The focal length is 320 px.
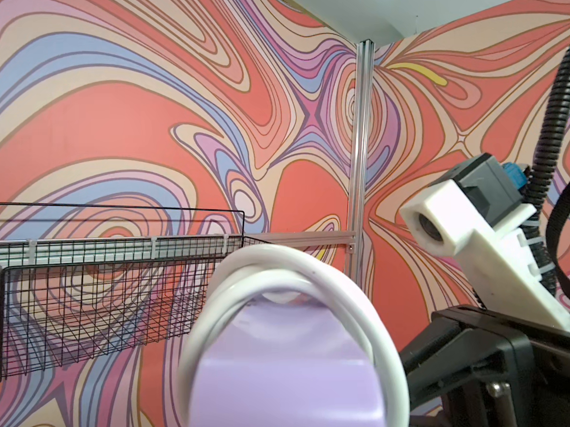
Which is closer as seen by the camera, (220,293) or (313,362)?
(313,362)

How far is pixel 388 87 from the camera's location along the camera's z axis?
886 mm

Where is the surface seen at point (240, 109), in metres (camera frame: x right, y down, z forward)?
(-0.092, -0.200, 0.669)

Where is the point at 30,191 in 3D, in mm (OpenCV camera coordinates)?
(-337, -28, 425)

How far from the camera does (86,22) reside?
46.9 centimetres

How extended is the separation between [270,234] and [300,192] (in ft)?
0.47

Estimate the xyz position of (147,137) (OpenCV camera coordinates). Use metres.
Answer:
(-0.227, -0.118, 0.537)

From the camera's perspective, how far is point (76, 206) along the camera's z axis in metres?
0.46

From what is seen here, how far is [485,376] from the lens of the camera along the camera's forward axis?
0.505 feet

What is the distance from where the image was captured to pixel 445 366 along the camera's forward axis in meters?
0.16

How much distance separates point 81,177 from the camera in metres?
0.47

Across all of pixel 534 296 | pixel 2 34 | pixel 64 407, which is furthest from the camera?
pixel 64 407

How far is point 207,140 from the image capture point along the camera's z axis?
0.62 metres

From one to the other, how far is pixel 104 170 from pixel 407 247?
69.7cm

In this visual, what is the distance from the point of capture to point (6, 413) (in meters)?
0.41

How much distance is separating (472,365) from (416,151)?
29.26 inches

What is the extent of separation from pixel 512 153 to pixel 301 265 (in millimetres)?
750

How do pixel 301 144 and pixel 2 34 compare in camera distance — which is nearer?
pixel 2 34

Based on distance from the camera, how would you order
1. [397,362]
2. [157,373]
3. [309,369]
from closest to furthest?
1. [309,369]
2. [397,362]
3. [157,373]

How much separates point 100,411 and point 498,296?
56.9 cm

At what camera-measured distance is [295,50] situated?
30.55 inches

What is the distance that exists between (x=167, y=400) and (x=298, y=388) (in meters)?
0.63

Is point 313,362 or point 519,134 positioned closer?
point 313,362
